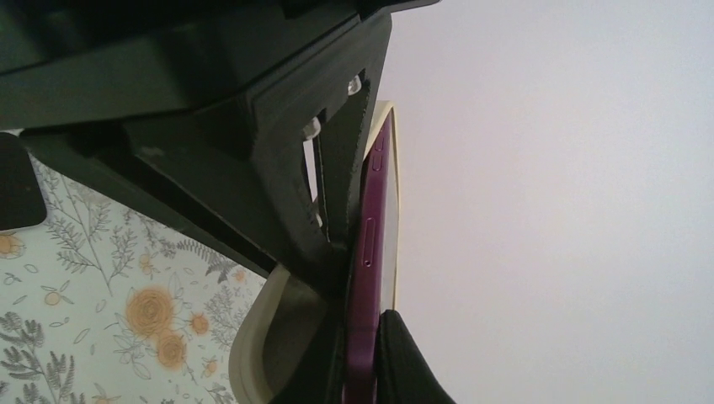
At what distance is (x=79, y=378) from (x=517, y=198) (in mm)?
460

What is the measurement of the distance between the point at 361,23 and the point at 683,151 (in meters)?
0.463

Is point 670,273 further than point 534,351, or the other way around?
point 534,351

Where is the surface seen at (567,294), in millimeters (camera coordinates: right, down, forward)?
(259, 110, 444)

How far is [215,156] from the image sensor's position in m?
0.050

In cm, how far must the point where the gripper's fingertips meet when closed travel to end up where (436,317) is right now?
44.5

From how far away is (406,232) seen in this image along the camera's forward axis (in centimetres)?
50.4

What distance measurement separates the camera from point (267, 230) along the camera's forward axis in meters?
0.071

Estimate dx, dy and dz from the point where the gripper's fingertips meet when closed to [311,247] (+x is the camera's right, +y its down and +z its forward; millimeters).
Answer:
(-13, -24, -13)

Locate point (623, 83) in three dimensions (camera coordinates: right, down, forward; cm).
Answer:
(28.8, -13.2, 38.9)

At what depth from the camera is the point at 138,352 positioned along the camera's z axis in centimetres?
30.3

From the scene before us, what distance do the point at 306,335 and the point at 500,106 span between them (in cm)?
41.4

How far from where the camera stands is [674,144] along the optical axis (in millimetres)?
383

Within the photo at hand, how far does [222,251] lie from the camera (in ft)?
0.304

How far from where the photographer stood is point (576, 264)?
43.5 cm

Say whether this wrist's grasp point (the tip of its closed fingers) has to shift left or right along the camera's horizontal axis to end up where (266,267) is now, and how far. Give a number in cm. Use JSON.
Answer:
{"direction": "left", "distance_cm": 2.7}

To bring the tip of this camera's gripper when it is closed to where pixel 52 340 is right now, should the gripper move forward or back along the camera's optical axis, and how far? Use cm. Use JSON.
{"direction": "forward", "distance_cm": 15.7}

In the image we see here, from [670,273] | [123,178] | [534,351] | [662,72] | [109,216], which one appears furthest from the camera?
[534,351]

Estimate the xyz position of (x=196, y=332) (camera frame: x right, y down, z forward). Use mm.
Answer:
(-162, 127, 360)

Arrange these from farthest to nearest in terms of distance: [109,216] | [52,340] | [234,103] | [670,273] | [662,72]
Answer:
[670,273], [662,72], [109,216], [52,340], [234,103]

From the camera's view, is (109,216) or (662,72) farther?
(662,72)

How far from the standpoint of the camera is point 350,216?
0.347ft

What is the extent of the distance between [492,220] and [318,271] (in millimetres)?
411

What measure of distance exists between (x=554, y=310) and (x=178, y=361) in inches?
16.97

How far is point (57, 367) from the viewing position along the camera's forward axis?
0.824 ft

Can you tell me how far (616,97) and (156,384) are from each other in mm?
540
